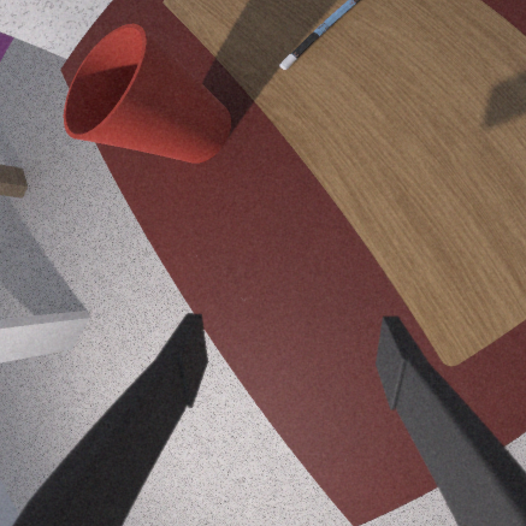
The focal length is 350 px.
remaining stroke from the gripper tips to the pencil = 7.0 inches.
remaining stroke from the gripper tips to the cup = 3.7 inches.
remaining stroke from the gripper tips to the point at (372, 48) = 6.4 inches.
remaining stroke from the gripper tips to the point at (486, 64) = 4.9 inches.
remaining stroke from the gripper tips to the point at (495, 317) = 2.5 inches.
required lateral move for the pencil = Right.
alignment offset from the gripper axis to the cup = Left by 3.3 inches, up by 3.9 inches.
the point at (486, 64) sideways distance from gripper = Right by 5.3 inches.
